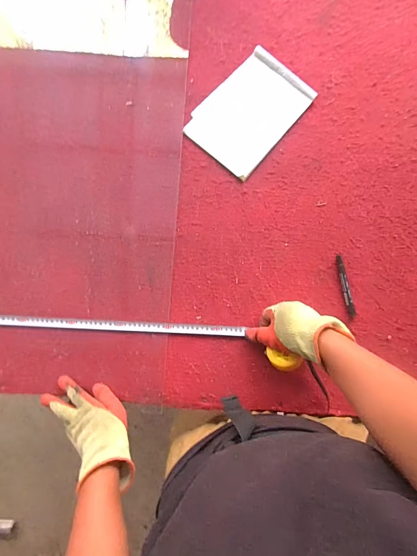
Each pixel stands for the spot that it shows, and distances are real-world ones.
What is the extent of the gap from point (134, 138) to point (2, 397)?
4.595ft

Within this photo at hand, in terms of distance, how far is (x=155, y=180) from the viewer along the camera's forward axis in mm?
681

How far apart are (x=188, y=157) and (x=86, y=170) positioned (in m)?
0.23

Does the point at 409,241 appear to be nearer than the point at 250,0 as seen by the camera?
Yes

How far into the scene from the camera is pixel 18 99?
28.11 inches

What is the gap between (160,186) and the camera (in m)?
0.68

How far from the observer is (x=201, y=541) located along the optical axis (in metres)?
0.28

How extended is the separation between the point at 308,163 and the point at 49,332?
2.163 ft

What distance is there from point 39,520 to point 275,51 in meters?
1.97

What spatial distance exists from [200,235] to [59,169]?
340 mm

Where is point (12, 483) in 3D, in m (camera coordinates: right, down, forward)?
(-0.884, 0.927, 1.412)

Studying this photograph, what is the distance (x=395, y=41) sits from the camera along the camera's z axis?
741 mm

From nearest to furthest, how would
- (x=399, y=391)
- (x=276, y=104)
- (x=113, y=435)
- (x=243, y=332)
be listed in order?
(x=399, y=391) < (x=113, y=435) < (x=243, y=332) < (x=276, y=104)

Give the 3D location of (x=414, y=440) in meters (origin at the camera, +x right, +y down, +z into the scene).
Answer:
(0.232, 0.183, 0.353)

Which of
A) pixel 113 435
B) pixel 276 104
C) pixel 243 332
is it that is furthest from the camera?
pixel 276 104

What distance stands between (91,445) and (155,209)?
464 millimetres

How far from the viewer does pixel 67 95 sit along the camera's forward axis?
0.71 metres

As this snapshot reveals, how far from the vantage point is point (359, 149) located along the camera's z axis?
707 millimetres

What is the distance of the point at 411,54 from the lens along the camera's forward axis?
2.418 feet

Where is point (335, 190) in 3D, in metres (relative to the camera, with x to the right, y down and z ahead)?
(0.280, -0.194, 0.691)

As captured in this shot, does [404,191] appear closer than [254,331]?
No

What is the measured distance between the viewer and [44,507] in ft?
4.67

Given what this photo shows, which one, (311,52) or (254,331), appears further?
(311,52)
